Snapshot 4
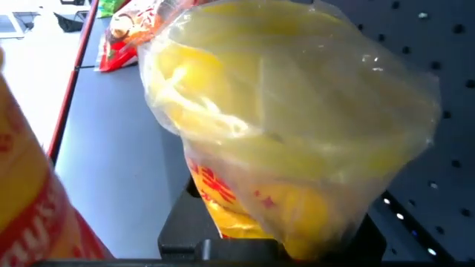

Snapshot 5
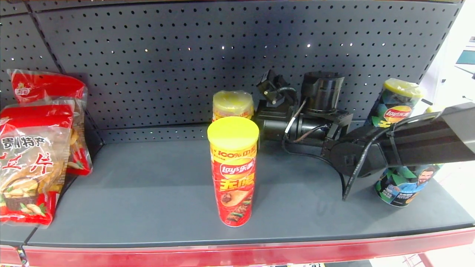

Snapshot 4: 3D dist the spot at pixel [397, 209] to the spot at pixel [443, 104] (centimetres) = 10.0
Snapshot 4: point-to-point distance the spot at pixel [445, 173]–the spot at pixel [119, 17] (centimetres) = 51.6
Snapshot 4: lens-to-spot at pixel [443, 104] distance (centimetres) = 17.0
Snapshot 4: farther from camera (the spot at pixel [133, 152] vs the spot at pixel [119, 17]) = spot at pixel [119, 17]
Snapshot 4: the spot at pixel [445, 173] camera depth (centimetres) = 17.8
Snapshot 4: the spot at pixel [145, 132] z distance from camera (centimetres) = 33.3
